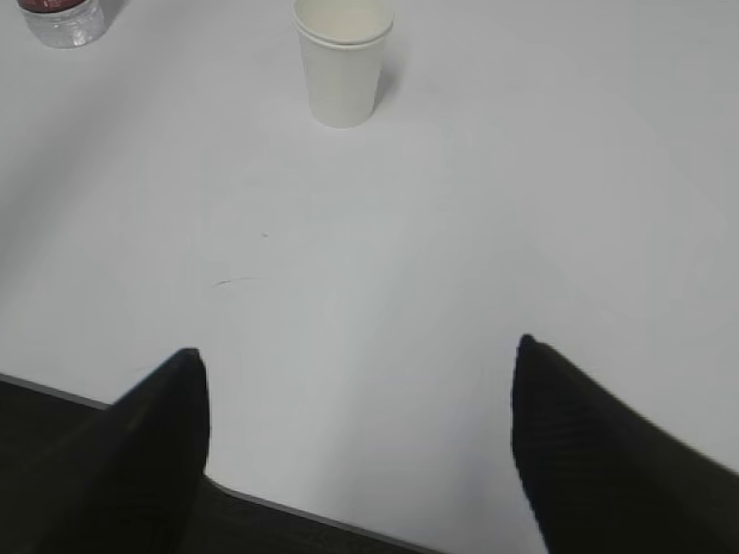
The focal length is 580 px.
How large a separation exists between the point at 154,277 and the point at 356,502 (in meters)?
0.20

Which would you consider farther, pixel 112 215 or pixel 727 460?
pixel 112 215

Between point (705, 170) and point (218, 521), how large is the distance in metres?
0.44

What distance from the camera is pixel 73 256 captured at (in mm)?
395

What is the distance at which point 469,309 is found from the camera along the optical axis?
389mm

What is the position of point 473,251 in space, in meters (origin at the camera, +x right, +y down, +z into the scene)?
(0.074, -0.018, 0.415)

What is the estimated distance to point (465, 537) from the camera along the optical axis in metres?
0.31

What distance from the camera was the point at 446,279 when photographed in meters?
0.40

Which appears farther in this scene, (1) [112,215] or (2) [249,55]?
(2) [249,55]

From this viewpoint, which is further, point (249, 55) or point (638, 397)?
point (249, 55)

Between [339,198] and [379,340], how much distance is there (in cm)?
12.1

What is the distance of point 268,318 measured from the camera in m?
0.38

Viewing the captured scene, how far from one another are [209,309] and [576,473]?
0.32 m

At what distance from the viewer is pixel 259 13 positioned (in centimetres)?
55.3

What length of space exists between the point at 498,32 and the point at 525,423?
0.52 metres

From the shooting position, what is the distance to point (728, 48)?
0.56 m

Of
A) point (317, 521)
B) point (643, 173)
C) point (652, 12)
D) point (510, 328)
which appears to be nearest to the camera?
point (317, 521)

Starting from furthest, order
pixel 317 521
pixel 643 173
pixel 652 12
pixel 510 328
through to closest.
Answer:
pixel 652 12
pixel 643 173
pixel 510 328
pixel 317 521

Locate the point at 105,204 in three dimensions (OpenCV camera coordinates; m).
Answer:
(-0.189, -0.052, 0.420)

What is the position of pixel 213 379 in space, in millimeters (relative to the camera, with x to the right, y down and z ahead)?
(-93, 61, 352)

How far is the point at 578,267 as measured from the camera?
41.3 cm

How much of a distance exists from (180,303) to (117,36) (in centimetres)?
29.3

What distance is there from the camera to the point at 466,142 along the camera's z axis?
1.560 ft
